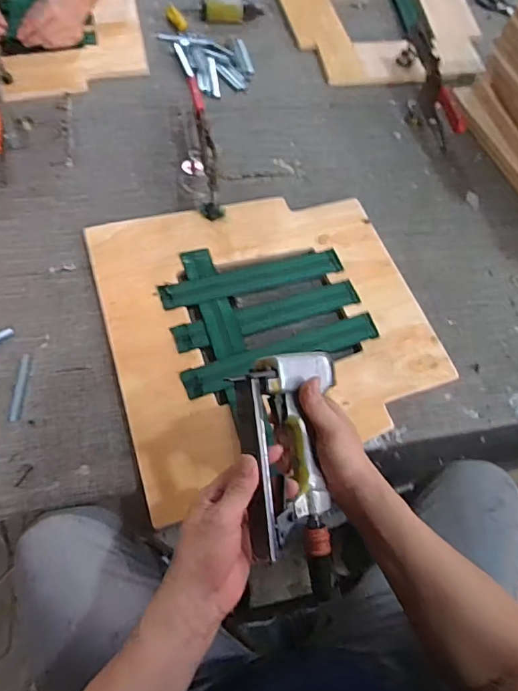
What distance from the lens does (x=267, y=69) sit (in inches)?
41.01

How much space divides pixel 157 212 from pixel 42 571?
57.3 cm

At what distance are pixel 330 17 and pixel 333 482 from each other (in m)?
1.068

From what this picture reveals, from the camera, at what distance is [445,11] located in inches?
44.60

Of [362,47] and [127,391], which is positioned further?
[362,47]

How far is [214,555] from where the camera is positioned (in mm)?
399

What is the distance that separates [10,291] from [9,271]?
3.7cm

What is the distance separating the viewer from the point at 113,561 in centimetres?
57.1

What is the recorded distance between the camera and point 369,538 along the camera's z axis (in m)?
0.481

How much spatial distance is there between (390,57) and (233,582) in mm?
1093

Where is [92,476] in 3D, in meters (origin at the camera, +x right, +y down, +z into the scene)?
(-0.216, 0.171, 0.611)

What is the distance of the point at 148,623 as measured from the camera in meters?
0.391

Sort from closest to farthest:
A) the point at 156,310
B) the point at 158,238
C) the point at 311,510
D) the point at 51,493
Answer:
the point at 311,510 → the point at 51,493 → the point at 156,310 → the point at 158,238

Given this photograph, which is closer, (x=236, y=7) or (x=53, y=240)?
(x=53, y=240)

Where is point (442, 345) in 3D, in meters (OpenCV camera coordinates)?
(0.282, -0.001, 0.713)

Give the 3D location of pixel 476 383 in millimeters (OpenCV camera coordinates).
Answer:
(329, 58, 703)

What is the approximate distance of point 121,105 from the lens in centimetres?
93.4

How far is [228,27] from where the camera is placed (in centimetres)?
107.4

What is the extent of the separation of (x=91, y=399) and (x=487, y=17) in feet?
4.338

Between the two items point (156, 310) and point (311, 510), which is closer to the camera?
point (311, 510)

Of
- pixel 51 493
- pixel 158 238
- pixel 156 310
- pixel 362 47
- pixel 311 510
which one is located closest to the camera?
pixel 311 510

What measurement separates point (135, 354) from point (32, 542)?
0.875 feet

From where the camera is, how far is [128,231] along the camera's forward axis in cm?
78.0
